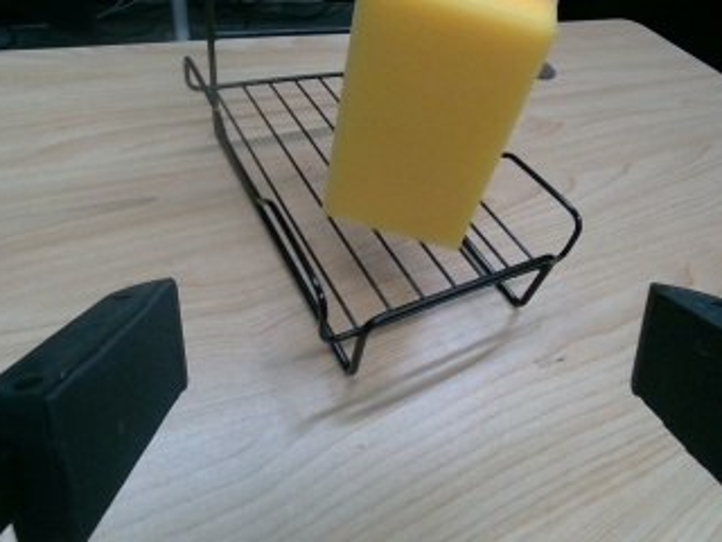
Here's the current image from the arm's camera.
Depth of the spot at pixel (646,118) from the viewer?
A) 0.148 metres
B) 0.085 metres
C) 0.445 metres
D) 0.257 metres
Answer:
C
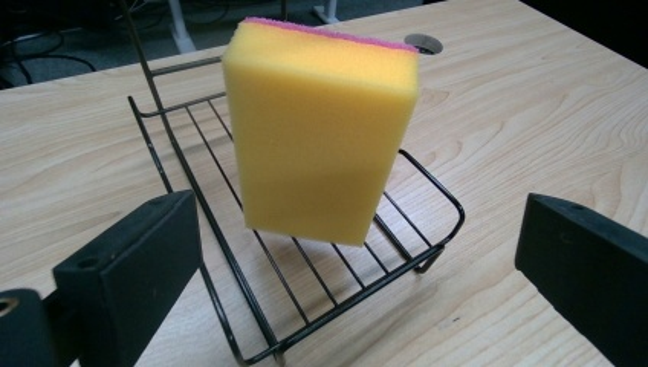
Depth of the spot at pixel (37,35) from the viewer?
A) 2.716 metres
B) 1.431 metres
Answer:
B
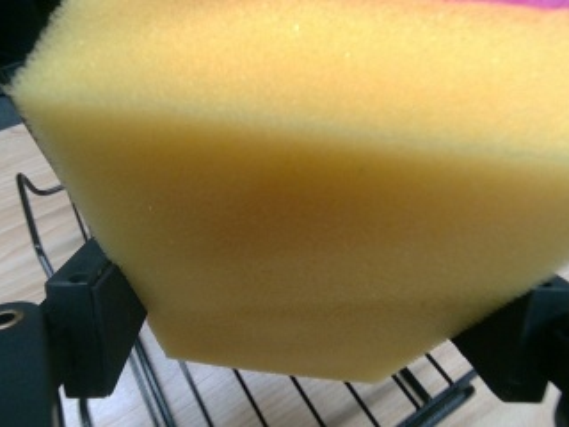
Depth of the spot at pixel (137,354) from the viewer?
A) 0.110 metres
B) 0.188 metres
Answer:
B
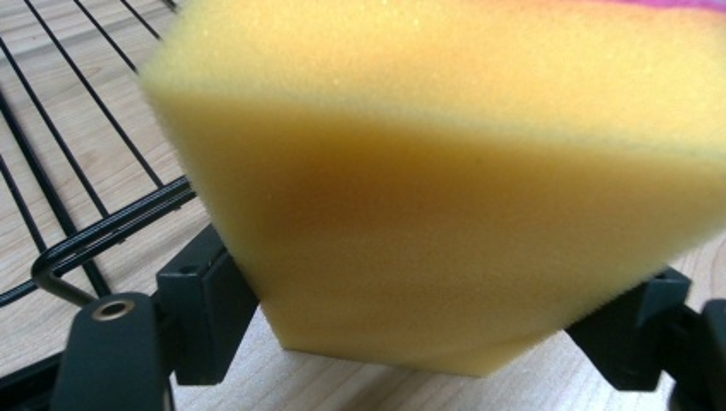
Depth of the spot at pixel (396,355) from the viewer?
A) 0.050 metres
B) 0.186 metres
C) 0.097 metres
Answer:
C
